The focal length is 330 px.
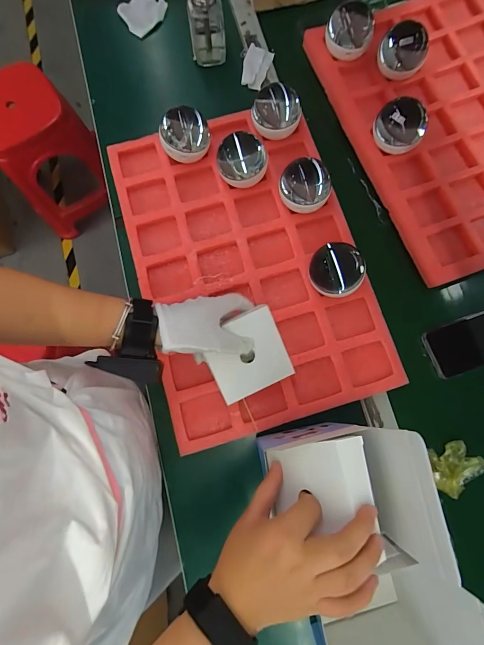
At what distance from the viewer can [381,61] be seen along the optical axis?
1.809 ft

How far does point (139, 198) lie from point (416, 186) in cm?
44.2

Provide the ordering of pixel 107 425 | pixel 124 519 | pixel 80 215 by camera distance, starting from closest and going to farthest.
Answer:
pixel 124 519
pixel 107 425
pixel 80 215

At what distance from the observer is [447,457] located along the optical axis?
1.488ft

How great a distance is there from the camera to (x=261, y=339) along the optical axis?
431 mm

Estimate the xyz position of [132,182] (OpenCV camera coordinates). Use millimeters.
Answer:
(-175, -226, 536)

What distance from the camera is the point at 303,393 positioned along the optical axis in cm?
46.9

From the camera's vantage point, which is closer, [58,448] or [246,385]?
[58,448]

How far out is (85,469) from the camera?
0.29 metres

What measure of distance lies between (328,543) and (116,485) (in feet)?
0.65

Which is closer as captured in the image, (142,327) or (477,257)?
(142,327)

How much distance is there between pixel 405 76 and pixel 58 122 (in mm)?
975

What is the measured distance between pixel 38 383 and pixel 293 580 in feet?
0.88

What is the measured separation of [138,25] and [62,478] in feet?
2.52

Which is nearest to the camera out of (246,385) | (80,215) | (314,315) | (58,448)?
(58,448)

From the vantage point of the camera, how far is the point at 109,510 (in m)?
0.28

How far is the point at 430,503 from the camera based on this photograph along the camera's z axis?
0.25 meters

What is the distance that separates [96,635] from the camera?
30.8cm

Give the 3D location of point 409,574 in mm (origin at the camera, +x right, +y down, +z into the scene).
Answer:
(213, 317, 423)

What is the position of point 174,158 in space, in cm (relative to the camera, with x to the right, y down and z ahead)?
(-10.6, -25.9, 52.2)

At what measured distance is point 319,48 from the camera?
0.58 m

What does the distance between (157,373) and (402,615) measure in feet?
1.32

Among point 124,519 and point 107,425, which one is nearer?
point 124,519
